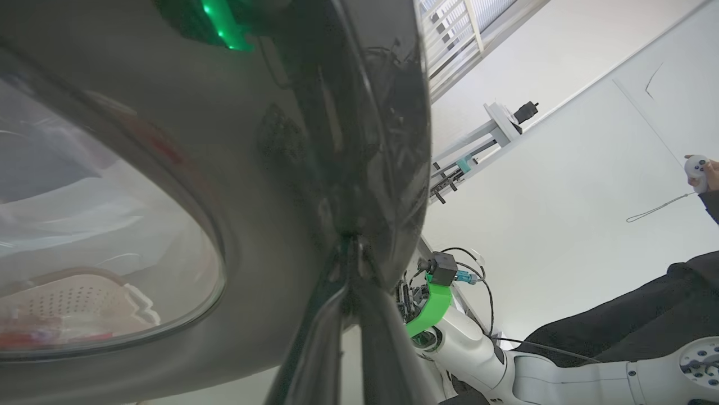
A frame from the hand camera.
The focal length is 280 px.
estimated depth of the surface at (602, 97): 1.104 m
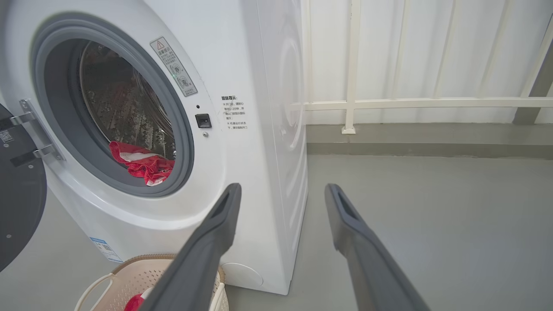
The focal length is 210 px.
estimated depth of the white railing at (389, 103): 0.949 m
